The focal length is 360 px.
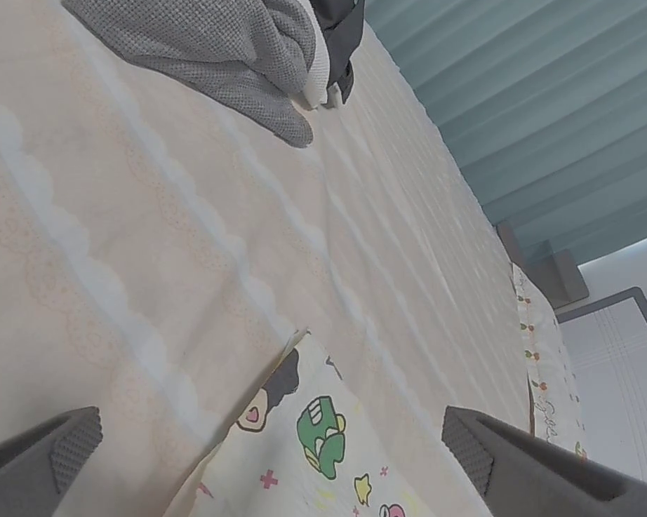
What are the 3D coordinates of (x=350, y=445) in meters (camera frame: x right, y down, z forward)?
(0.019, 0.119, 0.219)

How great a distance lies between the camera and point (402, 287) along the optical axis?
1.259 feet

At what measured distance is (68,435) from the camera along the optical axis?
72 mm

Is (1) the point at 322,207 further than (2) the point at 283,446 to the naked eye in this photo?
Yes

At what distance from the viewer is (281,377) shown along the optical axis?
18.5 cm

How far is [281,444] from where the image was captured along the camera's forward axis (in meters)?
0.167

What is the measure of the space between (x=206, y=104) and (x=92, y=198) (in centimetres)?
13.0

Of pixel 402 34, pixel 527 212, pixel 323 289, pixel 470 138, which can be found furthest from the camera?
pixel 527 212

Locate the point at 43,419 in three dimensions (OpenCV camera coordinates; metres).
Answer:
(-0.095, 0.059, 0.098)

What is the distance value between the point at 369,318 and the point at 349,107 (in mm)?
314

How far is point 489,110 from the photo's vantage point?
1332 mm

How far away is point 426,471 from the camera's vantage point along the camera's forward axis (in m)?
0.296

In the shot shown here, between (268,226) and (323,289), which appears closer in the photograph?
(268,226)

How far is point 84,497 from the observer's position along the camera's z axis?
98 millimetres

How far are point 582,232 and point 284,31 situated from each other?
1753 millimetres

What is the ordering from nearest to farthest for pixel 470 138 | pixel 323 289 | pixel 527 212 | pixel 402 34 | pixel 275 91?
pixel 323 289
pixel 275 91
pixel 402 34
pixel 470 138
pixel 527 212

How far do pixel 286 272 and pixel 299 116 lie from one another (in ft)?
0.502

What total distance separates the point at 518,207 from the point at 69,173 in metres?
1.716

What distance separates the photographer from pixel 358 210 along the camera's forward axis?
1.212ft

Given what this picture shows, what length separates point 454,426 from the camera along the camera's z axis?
96 millimetres

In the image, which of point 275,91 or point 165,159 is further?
point 275,91

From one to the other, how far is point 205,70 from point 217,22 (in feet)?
0.128

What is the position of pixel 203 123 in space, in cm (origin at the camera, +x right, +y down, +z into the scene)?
(-8.1, -9.3, 23.0)
